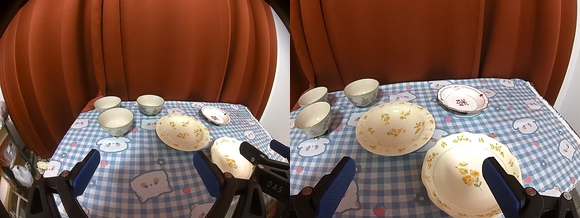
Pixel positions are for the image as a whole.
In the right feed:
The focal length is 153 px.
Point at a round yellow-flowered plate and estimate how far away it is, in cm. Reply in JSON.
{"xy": [394, 128], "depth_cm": 41.9}
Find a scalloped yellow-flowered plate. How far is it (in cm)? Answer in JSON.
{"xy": [469, 173], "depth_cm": 30.0}
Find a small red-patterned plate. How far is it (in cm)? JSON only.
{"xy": [462, 100], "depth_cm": 52.7}
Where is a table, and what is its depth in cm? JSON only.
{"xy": [530, 142], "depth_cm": 36.1}
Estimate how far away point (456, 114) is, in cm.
47.6
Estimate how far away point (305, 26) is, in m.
0.378
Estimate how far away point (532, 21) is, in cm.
48.0
